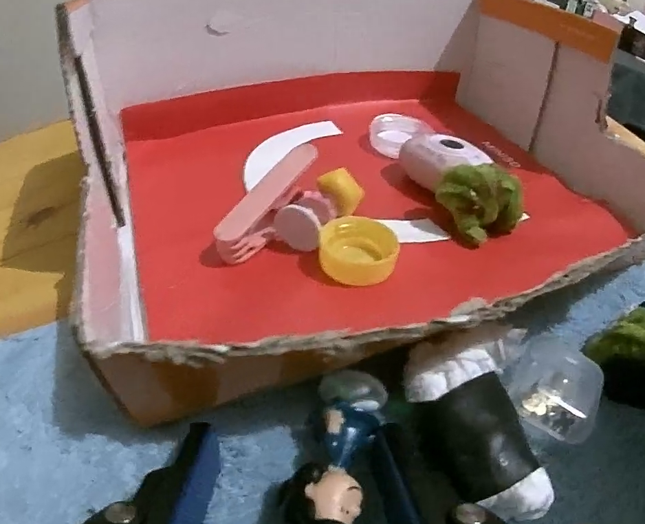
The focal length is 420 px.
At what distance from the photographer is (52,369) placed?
5.13 inches

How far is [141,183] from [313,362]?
0.167 meters

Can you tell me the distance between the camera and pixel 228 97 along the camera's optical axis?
0.849 ft

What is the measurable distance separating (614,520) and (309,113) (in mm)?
289

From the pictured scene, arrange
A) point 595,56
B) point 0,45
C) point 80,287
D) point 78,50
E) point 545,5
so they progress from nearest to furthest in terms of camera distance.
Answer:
point 80,287, point 78,50, point 595,56, point 545,5, point 0,45

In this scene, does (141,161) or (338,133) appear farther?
(338,133)

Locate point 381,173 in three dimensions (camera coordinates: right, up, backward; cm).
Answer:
(3.4, 5.1, -23.5)

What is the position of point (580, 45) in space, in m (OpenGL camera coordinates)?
(0.162, 0.143, -0.205)

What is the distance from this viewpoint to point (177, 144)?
0.251 metres

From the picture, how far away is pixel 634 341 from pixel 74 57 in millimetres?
230

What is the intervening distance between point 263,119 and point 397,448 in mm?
238

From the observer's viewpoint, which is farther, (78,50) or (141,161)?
(141,161)

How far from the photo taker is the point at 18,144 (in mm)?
294

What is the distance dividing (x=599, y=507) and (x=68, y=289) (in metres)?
0.232

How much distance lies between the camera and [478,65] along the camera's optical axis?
30.1cm

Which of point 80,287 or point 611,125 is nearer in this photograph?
point 80,287

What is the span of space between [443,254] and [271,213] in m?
0.075

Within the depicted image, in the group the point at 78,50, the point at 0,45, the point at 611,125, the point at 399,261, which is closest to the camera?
the point at 78,50

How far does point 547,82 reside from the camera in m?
0.243

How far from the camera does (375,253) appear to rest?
167mm

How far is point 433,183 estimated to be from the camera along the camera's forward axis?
20.8 centimetres

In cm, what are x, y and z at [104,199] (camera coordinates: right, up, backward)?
(-9.5, 3.1, -16.8)

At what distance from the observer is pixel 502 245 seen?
187 millimetres
